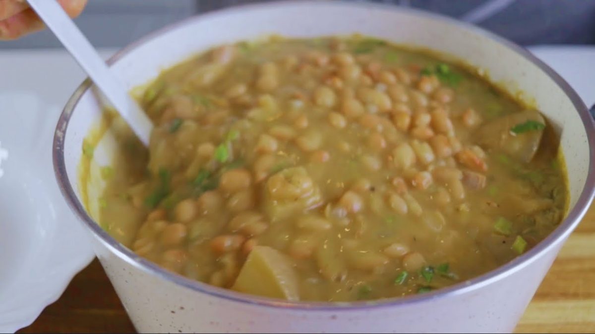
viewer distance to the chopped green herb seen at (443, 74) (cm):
49.5
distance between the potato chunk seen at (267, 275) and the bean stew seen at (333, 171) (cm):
7.2
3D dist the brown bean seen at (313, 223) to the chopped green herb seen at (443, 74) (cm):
14.5
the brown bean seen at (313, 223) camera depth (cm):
39.1
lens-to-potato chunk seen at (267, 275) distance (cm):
36.4
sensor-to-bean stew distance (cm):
41.7
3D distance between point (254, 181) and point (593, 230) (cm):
17.3
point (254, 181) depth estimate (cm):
41.3
